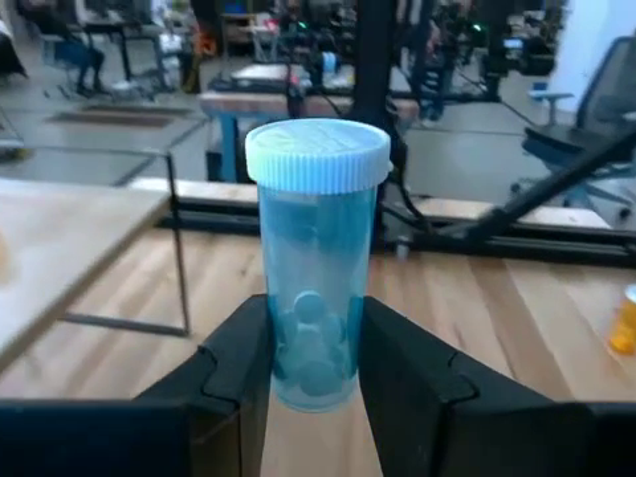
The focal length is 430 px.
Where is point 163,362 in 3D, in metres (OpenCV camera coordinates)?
(-0.137, 0.110, 0.368)

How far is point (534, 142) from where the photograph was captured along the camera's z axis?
270.3 centimetres

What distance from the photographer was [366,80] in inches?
19.16

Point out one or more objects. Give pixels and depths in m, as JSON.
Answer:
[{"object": "blue-green medicine bottle", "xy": [313, 270], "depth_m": 0.086}]

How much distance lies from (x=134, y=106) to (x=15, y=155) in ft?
5.740

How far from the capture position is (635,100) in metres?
2.437

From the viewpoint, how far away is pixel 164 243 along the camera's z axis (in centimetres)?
55.7

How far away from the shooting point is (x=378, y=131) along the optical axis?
0.089m

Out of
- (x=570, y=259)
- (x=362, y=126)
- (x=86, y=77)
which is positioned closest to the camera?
(x=362, y=126)

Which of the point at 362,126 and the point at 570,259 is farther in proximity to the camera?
the point at 570,259

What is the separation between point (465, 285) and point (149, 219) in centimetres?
35.5

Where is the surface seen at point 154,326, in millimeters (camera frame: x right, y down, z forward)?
(-162, 87, 409)

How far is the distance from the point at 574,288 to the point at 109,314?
0.506 meters

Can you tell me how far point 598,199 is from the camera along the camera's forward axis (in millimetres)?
2779

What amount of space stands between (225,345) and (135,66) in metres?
5.882

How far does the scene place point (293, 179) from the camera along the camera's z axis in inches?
3.00

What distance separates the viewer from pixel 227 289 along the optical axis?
47.2cm

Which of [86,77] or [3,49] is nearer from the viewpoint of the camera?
[3,49]
